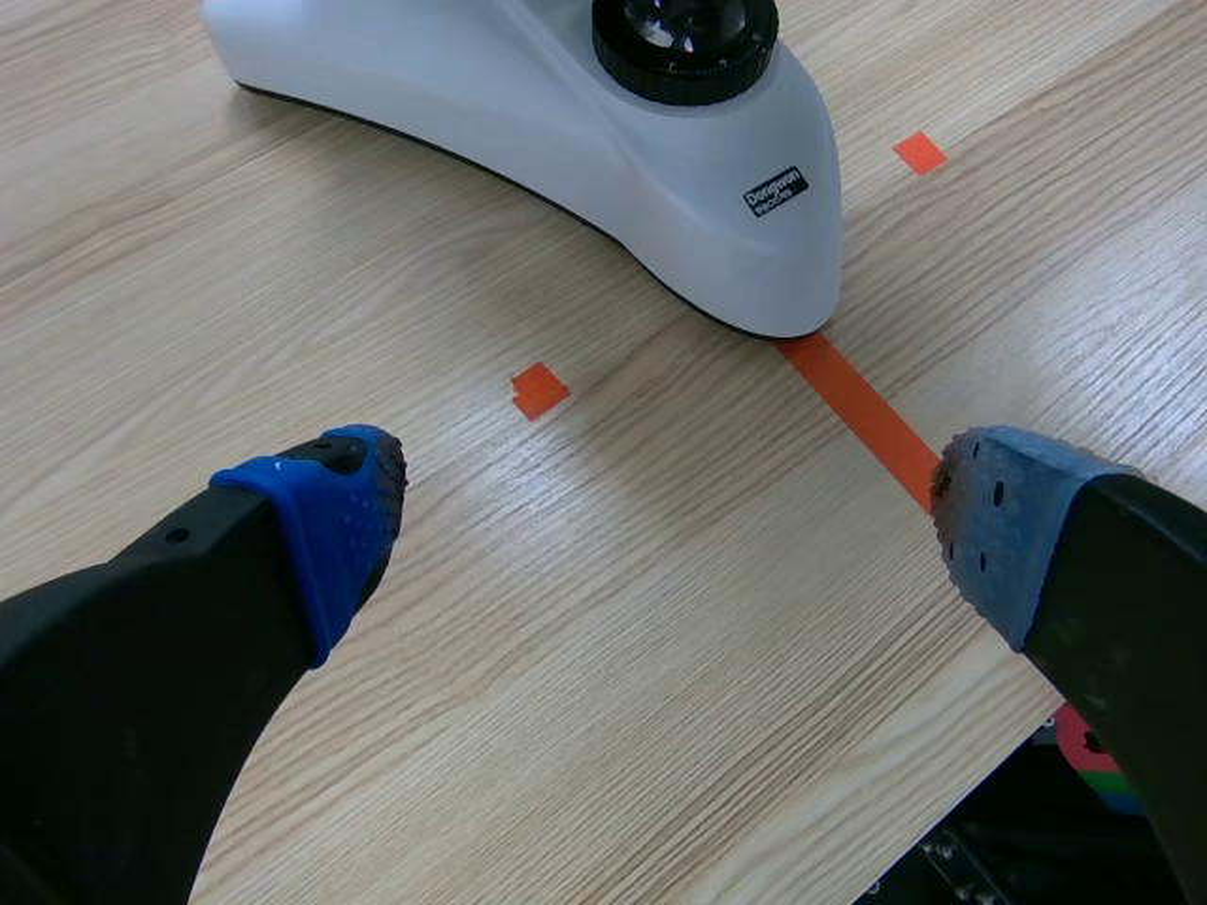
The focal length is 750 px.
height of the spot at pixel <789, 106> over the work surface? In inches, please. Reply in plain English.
It's 2.6 inches up.
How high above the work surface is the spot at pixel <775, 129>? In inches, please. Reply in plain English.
It's 2.6 inches up.
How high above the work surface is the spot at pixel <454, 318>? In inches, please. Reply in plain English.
It's 0.0 inches up.
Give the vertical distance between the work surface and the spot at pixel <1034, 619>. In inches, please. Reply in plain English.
It's 6.6 inches up.
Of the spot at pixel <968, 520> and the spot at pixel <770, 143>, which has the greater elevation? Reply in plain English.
It's the spot at pixel <968, 520>.
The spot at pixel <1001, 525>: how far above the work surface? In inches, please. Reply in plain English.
It's 6.7 inches up.
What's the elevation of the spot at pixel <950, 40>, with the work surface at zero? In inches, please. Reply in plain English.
Its height is 0.0 inches.
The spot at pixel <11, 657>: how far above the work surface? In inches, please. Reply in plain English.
It's 8.0 inches up.
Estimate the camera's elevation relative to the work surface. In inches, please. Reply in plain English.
It's 10.4 inches up.
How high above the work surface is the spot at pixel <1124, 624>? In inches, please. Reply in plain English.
It's 7.2 inches up.
